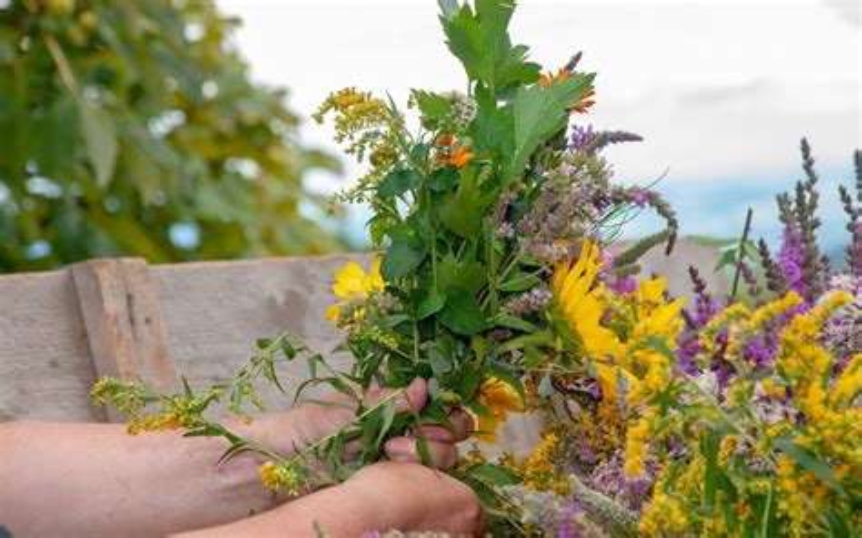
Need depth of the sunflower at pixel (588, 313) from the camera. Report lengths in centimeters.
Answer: About 139.8cm
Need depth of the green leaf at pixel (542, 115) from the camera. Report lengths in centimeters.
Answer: About 140.1cm
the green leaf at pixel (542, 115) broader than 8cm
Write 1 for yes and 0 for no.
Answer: 0
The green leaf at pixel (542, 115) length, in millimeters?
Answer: About 85mm
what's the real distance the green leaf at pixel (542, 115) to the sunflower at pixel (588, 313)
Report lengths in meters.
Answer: About 0.143m
